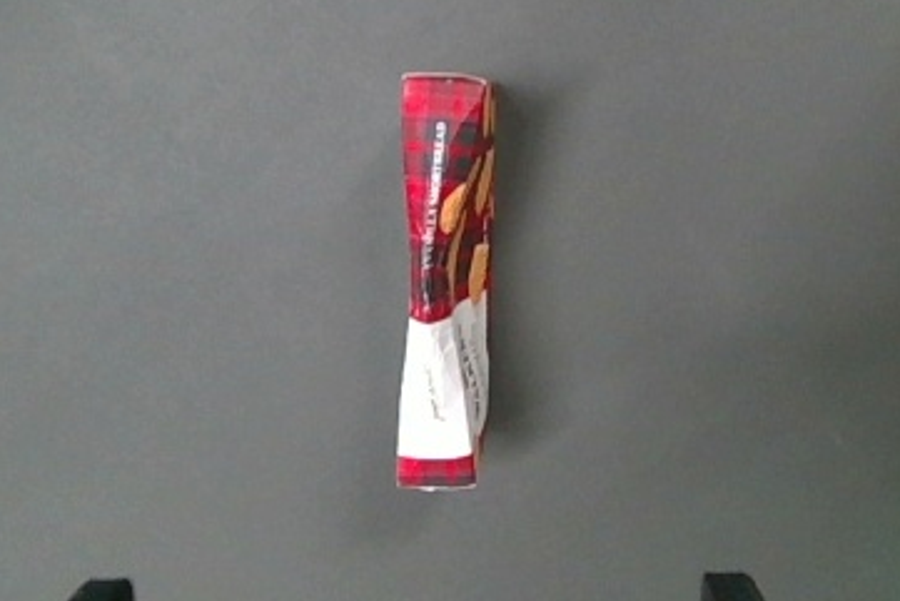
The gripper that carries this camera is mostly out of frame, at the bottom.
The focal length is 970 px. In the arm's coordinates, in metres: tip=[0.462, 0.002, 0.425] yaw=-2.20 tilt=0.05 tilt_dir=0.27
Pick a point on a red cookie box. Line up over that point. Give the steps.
Red cookie box: at (442, 285)
Where the gripper would land: (487, 270)
Gap right in the image ~ -0.020 m
Gap up in the image ~ 0.003 m
Image right, in the arm's axes = (cos(yaw), sin(yaw)) = (cos(-2.20), sin(-2.20)) = (-0.589, -0.808)
Image up, in the arm's axes = (-sin(yaw), cos(yaw)) = (0.808, -0.589)
Move = gap right * image right + gap up * image up = -0.020 * (-0.589, -0.808) + 0.003 * (0.808, -0.589) = (0.014, 0.014) m
Goal = tip + move = (0.462, 0.002) + (0.014, 0.014) = (0.476, 0.016) m
Length of the move = sqrt(0.014**2 + 0.014**2) = 0.01980 m
Lined up before moving (within 0.02 m)? 0.01980 < 0.02, so yes
